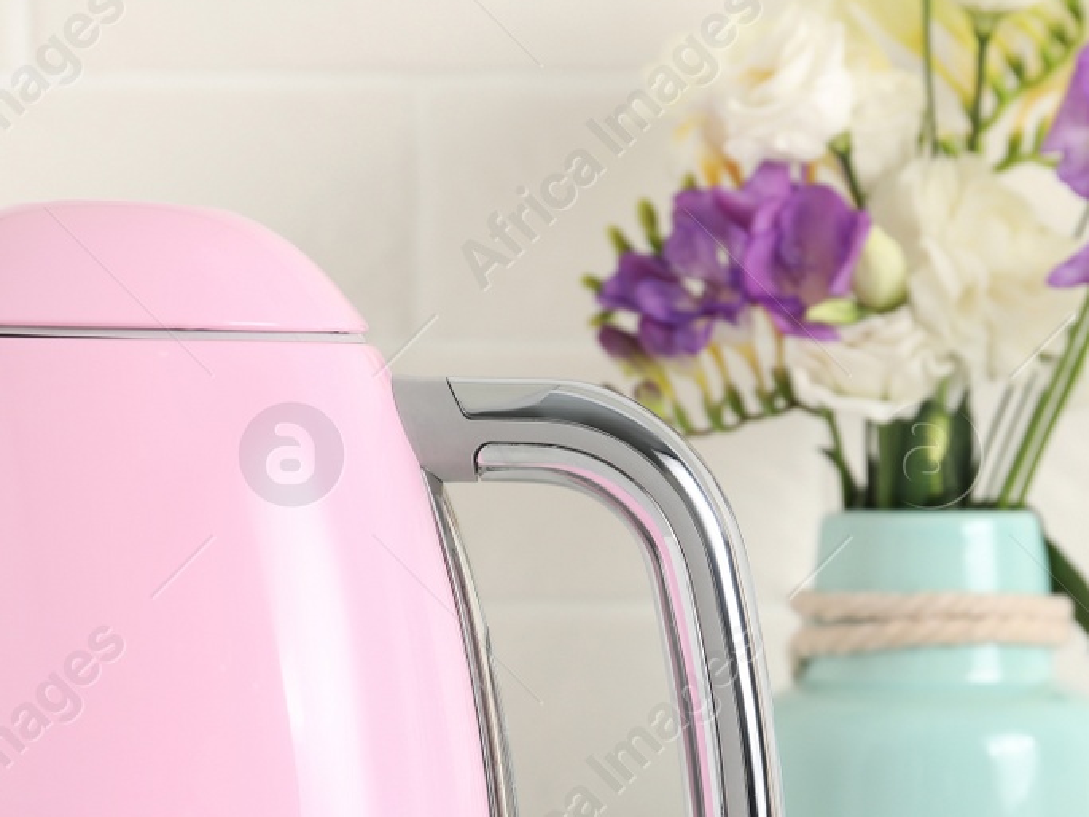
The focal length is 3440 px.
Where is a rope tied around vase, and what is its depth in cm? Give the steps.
Location: (925, 621)
Edge pixels: (798, 629), (1070, 617)
Size in the image = √((1070 − 798)² + (629 − 617)²) = 272 px
Physical size ≈ 6.9 cm
Distance = focal length × physical size ÷ size in the image = 3440 × 6.9 ÷ 272 = 87.3 cm
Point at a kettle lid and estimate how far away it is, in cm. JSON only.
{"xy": [118, 274], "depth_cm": 65.2}
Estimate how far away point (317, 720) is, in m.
0.648
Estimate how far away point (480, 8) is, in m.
0.955
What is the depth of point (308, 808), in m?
0.645
